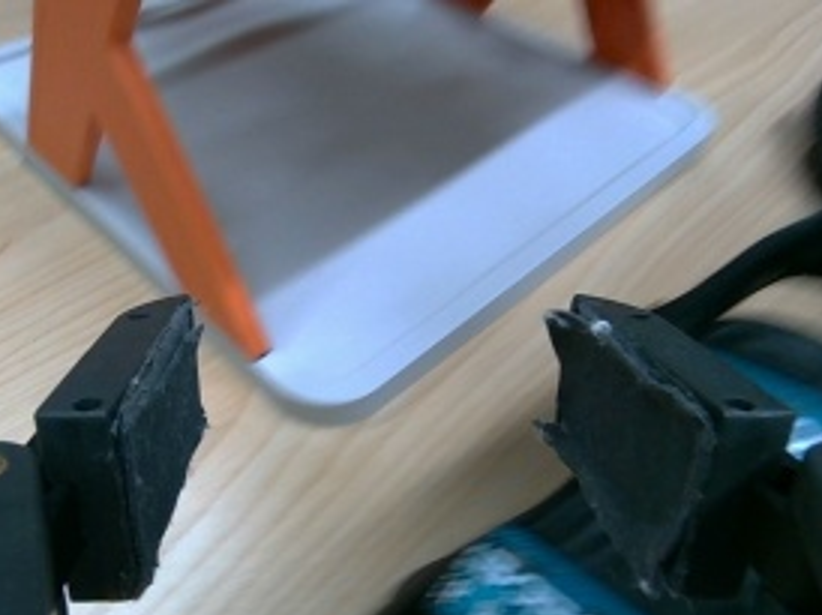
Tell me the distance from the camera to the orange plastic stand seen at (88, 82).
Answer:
The scene depth at the orange plastic stand seen at (88, 82) is 17.9cm.
